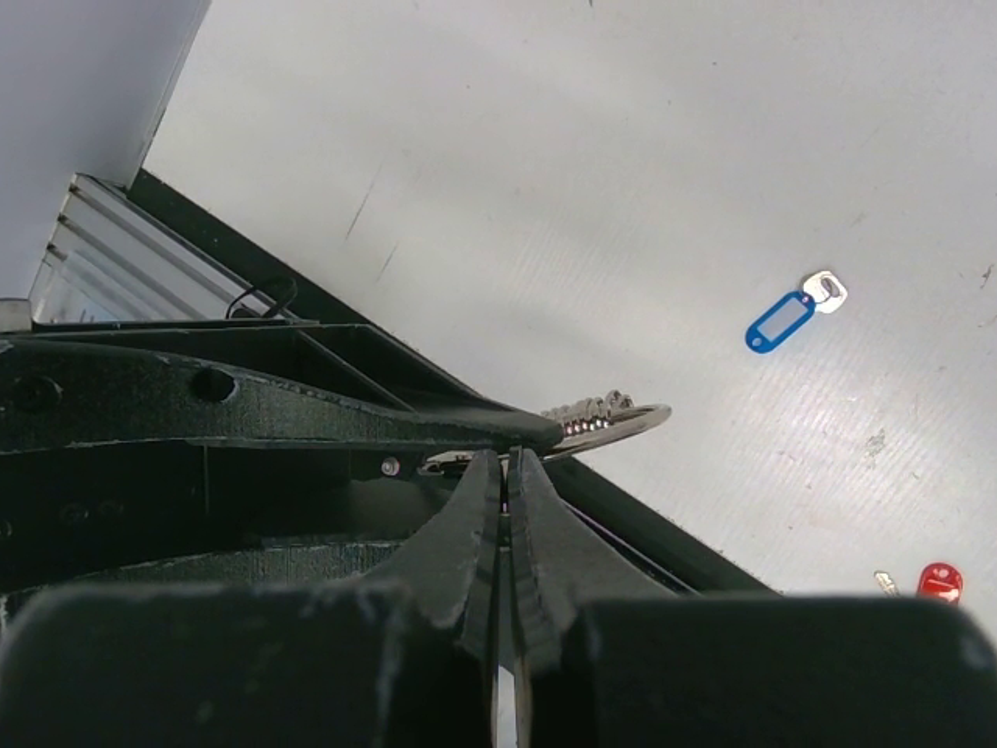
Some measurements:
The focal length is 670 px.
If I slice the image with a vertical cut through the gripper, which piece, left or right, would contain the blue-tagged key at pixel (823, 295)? right
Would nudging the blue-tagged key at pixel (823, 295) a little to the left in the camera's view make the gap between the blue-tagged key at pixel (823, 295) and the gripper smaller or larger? smaller
